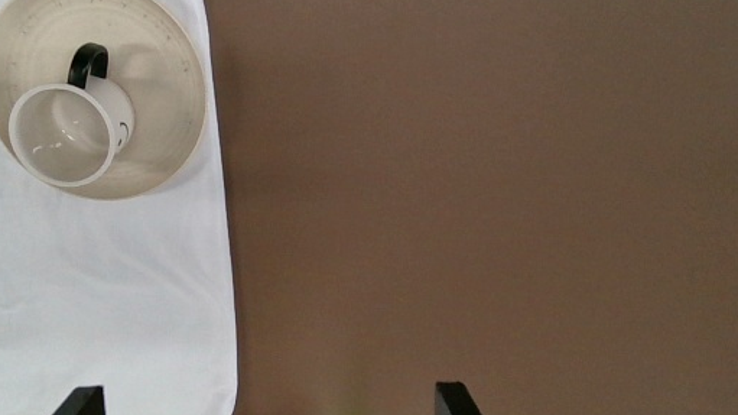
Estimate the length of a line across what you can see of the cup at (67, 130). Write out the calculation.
True span ≈ 11.6 cm
Endpoints: (25, 165), (120, 87)
Apparent span = √((120 - 25)² + (165 - 87)²) = 123 px
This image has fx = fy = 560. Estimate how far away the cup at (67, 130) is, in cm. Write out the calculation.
Depth = focal length × true span / apparent span = 560 × 11.6 / 123 = 52.8 cm
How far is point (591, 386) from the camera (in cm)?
70.6
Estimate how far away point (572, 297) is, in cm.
66.2
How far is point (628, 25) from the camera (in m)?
0.56
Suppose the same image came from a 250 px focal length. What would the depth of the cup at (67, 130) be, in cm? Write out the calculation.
Depth = focal length × true span / apparent span = 250 × 11.6 / 123 = 23.6 cm
